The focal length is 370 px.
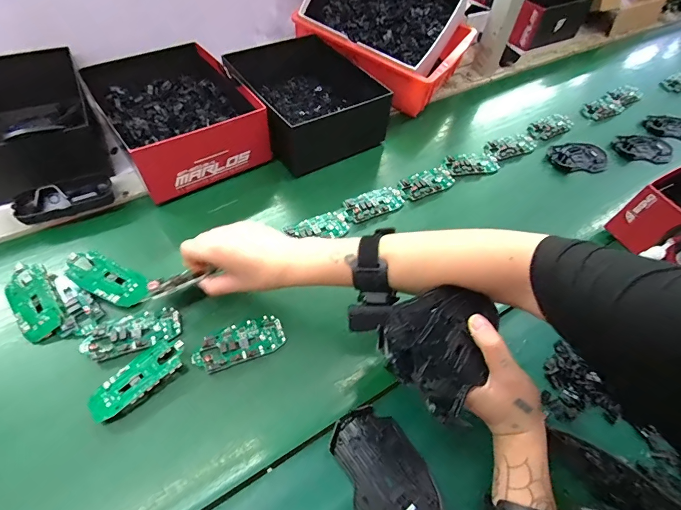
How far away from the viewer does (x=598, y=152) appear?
68.0 centimetres

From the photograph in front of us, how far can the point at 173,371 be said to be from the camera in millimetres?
378

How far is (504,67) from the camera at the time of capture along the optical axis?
0.830m

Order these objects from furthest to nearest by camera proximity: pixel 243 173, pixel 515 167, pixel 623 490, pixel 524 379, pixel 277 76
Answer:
1. pixel 277 76
2. pixel 515 167
3. pixel 243 173
4. pixel 623 490
5. pixel 524 379

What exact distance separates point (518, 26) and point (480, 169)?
50.5cm

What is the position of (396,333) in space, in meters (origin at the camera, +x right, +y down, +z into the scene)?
(0.046, 0.066, 0.310)

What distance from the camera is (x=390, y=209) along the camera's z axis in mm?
550

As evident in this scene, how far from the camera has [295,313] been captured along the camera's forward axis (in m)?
0.436

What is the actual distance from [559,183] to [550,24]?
2.266ft

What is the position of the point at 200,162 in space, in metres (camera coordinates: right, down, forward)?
(-0.193, -0.127, 0.514)

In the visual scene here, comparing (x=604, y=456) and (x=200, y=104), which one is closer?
(x=604, y=456)

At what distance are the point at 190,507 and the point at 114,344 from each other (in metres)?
0.180

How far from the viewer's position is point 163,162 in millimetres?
481

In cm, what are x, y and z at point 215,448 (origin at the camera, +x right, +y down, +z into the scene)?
(-12.0, 18.5, 35.5)

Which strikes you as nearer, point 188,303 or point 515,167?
point 188,303

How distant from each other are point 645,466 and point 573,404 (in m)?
0.082

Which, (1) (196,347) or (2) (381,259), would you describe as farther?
(1) (196,347)

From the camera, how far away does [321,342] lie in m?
0.421

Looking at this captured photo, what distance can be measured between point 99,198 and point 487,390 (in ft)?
1.690

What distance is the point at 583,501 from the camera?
349 mm

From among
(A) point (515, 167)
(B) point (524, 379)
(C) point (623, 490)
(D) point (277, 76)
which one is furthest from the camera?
(D) point (277, 76)

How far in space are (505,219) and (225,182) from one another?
0.450 m

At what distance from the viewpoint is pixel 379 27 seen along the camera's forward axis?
2.156 feet
